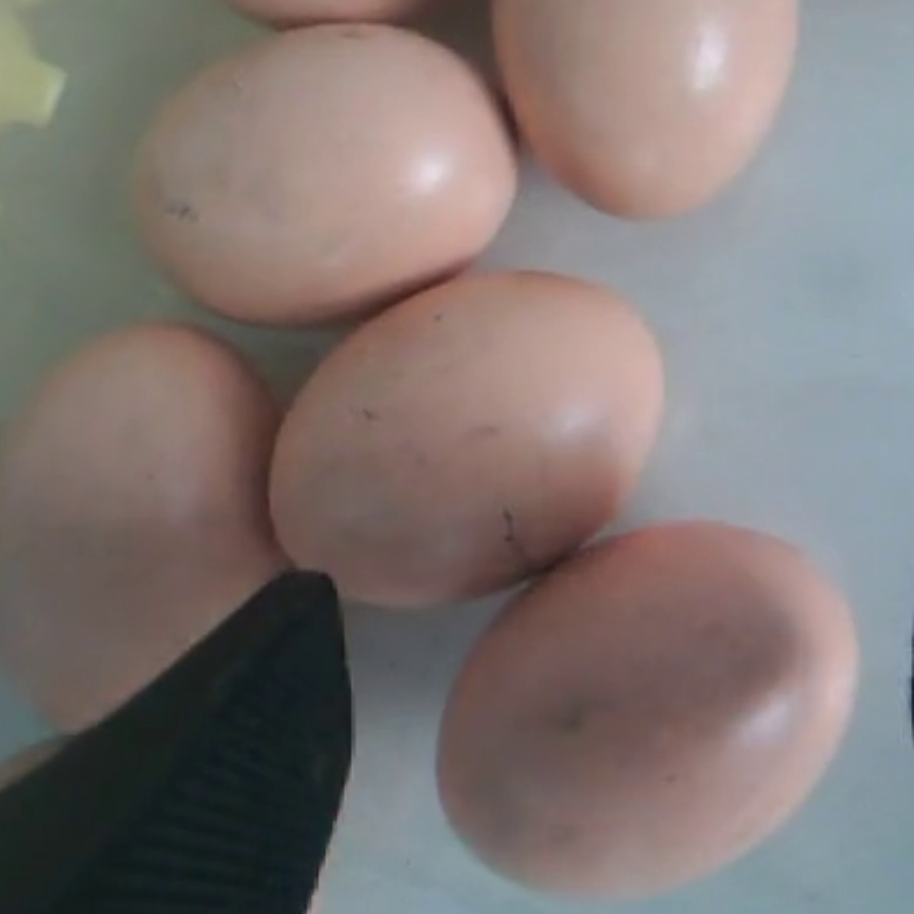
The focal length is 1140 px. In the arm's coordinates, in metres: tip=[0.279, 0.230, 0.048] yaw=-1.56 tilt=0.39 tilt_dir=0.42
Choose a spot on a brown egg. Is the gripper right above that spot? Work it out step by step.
Brown egg: pixel (652, 722)
Where the gripper would land: (654, 596)
Gap right in the picture ~ 0.001 m
Gap up in the picture ~ -0.013 m
Picture right, in the arm's axes = (cos(yaw), sin(yaw)) = (cos(-1.56), sin(-1.56)) = (0.011, -1.000)
Picture up, in the arm's axes = (-sin(yaw), cos(yaw)) = (1.000, 0.011)
Move = gap right * picture right + gap up * picture up = 0.001 * (0.011, -1.000) + (-0.013) * (1.000, 0.011) = (-0.013, -0.001) m
Goal = tip + move = (0.279, 0.230) + (-0.013, -0.001) = (0.266, 0.229) m
Length of the move = sqrt((-0.013)**2 + (-0.001)**2) = 0.013 m
Lined up (within 0.02 m)? 0.013 < 0.02, so yes
